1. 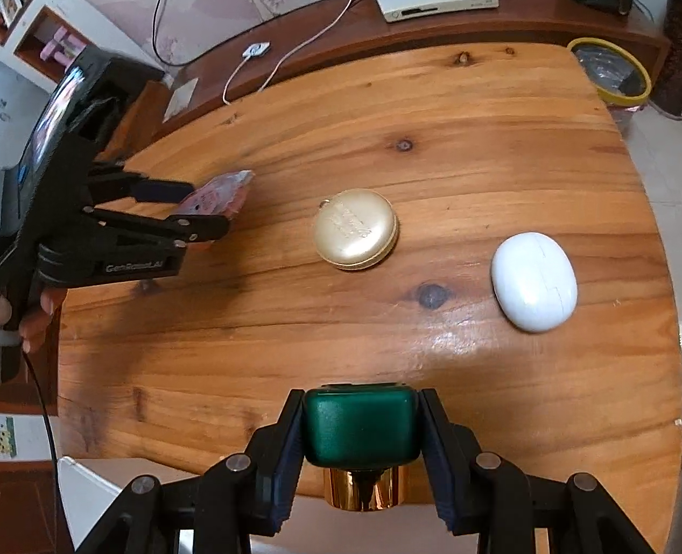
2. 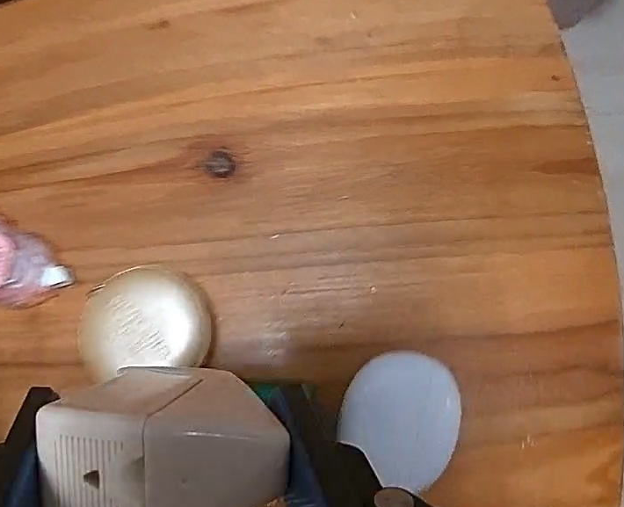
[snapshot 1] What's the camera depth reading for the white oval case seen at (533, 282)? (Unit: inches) 5.8 inches
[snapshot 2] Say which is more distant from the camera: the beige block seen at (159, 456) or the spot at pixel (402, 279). the spot at pixel (402, 279)
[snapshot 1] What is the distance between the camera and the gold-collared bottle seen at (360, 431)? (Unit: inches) 3.5 inches
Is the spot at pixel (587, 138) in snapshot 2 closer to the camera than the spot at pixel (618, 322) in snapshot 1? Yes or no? no
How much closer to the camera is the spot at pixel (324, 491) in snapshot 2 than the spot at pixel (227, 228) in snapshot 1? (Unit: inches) 5.5 inches
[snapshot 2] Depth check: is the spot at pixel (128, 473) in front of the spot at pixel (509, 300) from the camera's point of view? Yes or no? yes
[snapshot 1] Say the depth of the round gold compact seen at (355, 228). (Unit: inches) 7.7 inches
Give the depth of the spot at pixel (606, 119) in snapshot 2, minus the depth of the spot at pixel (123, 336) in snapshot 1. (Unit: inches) 24.2 inches
